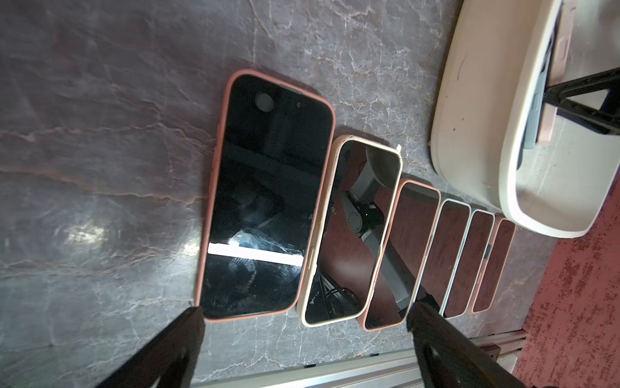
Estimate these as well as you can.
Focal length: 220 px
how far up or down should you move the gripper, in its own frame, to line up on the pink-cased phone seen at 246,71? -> up by 89 millimetres
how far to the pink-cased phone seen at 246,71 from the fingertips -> 122 millimetres
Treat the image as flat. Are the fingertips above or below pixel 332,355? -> above
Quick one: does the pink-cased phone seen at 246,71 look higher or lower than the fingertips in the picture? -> higher
